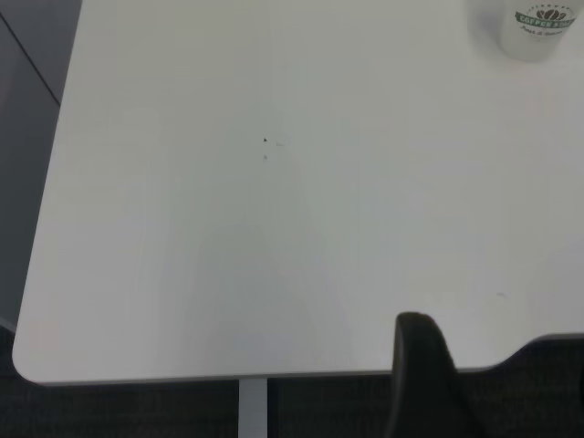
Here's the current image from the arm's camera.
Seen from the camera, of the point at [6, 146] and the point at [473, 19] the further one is the point at [6, 146].
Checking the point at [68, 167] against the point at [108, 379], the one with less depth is the point at [108, 379].
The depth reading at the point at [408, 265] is 50.5 cm.
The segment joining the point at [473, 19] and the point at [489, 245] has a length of 27.3 cm.
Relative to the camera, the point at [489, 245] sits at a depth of 50.9 cm.
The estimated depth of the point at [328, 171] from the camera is 55.3 cm.
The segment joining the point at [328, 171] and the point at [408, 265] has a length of 12.4 cm.
